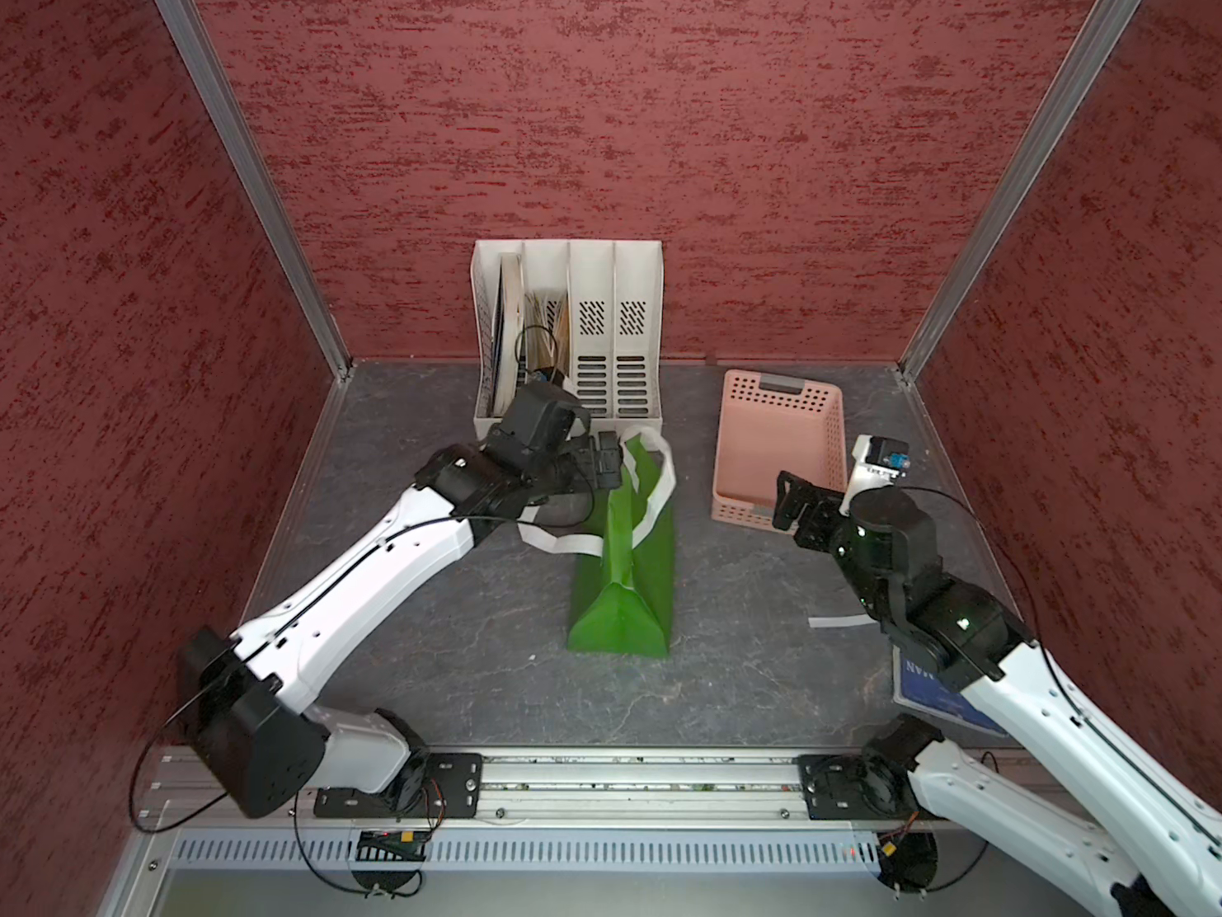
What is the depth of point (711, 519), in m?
0.998
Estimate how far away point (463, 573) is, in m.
0.939
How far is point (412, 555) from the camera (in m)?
0.473
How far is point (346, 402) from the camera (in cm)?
119.0
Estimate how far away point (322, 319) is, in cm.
115.6
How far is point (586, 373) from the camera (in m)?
1.220
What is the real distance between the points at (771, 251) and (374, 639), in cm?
90.6
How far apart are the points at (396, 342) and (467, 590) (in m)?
0.575
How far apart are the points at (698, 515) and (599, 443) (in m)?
0.361
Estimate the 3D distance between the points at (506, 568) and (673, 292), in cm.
58.7
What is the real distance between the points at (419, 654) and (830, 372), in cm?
93.1
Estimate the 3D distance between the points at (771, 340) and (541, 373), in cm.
71.4
